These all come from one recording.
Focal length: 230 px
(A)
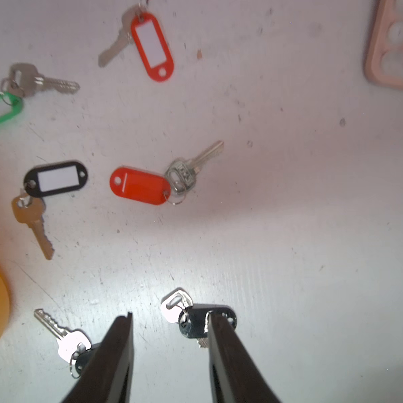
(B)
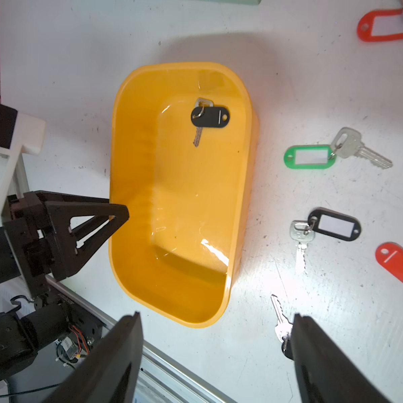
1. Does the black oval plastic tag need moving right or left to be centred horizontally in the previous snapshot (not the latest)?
Right
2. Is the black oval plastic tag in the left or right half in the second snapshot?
Right
